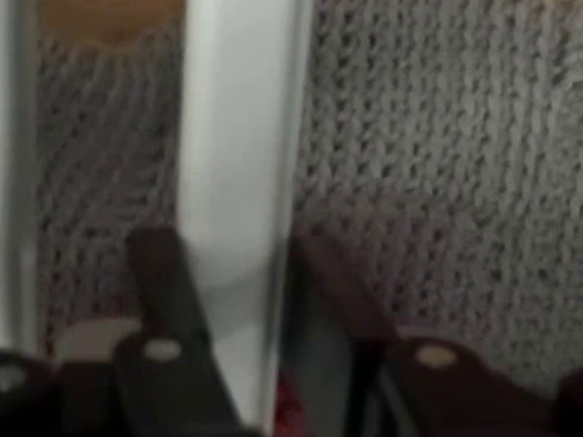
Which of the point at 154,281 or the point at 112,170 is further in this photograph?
the point at 112,170

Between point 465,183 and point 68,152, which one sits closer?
point 68,152

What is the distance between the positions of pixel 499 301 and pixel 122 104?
117mm

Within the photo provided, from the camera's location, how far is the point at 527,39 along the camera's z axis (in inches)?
12.20

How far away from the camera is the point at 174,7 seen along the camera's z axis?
1.020 feet

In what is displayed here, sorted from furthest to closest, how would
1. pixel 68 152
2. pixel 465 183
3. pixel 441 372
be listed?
pixel 465 183, pixel 68 152, pixel 441 372

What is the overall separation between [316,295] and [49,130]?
14.7 centimetres

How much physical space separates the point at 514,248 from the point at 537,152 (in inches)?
1.06

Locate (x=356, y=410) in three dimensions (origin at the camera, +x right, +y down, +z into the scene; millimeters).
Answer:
(8, 25, 143)

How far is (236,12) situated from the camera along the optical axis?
0.481 ft

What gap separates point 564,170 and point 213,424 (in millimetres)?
228

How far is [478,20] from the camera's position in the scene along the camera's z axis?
306 millimetres

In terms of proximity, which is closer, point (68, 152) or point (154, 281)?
point (154, 281)

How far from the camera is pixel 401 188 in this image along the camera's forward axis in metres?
0.31

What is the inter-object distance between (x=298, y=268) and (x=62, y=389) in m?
0.05

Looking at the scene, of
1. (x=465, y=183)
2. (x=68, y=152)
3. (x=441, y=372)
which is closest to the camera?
(x=441, y=372)

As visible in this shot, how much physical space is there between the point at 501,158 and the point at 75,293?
12.3 centimetres

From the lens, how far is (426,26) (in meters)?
0.30

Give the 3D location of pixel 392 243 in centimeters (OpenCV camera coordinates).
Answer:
(2.7, 0.7, 30.8)

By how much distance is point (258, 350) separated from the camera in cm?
17.0

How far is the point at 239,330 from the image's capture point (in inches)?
6.58

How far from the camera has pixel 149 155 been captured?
0.29m

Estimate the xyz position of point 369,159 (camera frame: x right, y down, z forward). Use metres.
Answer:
(0.020, -0.016, 0.305)
